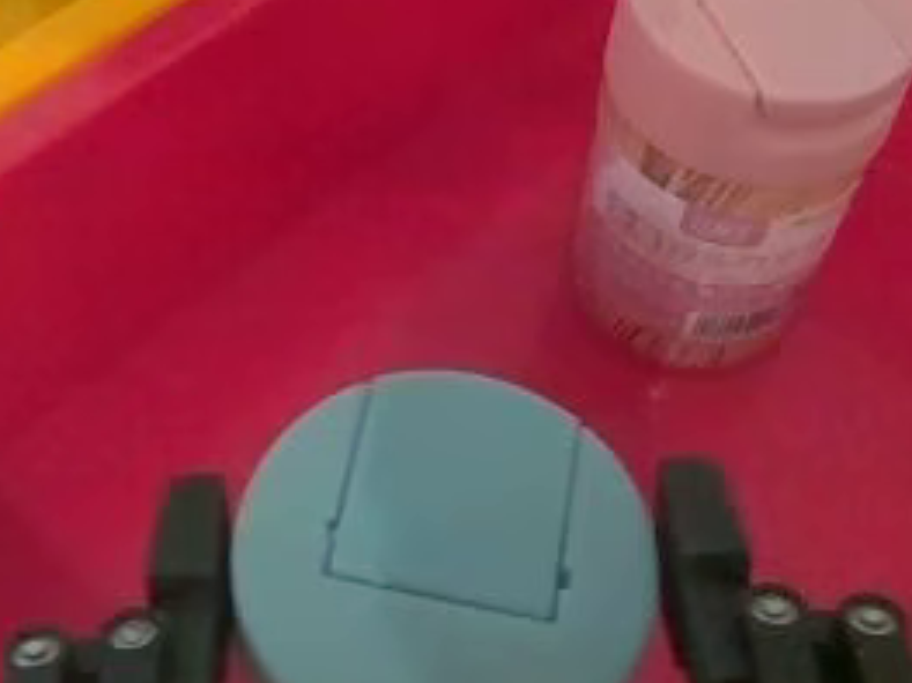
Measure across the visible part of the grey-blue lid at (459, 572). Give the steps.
Actual size ≈ 4.9 cm
Edges: (234, 572), (653, 572)
Size in the image = 653 - 234 = 419 px
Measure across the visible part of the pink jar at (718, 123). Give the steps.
Actual size ≈ 4.5 cm
Edges: (604, 74), (858, 185)
Size in the image = √((858 - 604)² + (185 - 74)²) = 277 px
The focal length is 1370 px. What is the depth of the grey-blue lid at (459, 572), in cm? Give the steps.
Depth = focal length · actual size / size in the image = 1370 · 4.9 / 419 = 16.0 cm
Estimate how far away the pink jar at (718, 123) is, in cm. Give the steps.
Depth = focal length · actual size / size in the image = 1370 · 4.5 / 277 = 22.3 cm
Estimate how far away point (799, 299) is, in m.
0.258
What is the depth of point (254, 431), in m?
0.256
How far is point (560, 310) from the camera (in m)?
0.274
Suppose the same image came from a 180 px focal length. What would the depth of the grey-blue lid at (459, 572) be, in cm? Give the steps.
Depth = focal length · actual size / size in the image = 180 · 4.9 / 419 = 2.1 cm
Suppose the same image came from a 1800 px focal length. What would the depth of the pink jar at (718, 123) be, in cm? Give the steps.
Depth = focal length · actual size / size in the image = 1800 · 4.5 / 277 = 29.2 cm
